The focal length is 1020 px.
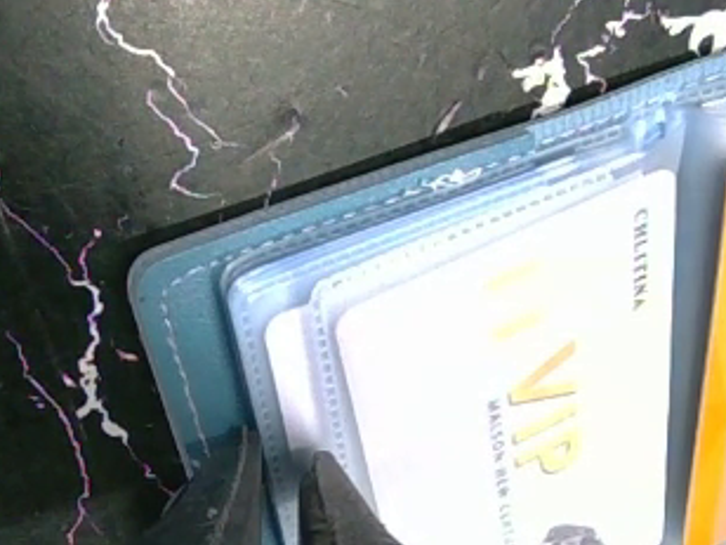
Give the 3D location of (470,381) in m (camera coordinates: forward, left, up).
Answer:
(0.151, -0.016, -0.016)

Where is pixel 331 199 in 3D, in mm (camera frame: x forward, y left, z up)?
(135, 4, 9)

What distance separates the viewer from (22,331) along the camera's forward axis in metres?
0.13

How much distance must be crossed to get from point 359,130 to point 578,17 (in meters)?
0.03

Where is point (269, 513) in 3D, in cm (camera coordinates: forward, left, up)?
(15.1, 1.4, -3.6)

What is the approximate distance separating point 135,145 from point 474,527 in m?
0.09

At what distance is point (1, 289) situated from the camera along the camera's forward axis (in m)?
0.12

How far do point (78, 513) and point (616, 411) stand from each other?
0.09m

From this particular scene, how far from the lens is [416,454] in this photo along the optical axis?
0.504 feet

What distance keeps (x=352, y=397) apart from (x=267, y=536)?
0.03 meters

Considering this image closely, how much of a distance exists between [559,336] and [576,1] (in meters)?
0.05

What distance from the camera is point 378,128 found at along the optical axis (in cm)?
13.6

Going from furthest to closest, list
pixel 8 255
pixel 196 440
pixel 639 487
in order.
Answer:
pixel 639 487 > pixel 196 440 > pixel 8 255

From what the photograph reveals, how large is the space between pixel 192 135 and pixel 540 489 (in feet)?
0.28

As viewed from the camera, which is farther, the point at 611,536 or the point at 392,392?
the point at 611,536

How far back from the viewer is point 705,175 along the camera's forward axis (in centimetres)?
15.3

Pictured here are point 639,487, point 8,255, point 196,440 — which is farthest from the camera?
point 639,487

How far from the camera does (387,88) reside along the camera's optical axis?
0.13 metres

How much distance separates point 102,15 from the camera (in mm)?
113

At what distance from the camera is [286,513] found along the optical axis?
0.493 feet

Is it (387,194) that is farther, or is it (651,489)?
(651,489)

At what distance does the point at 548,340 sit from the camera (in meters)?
0.15

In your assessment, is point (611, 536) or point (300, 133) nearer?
point (300, 133)
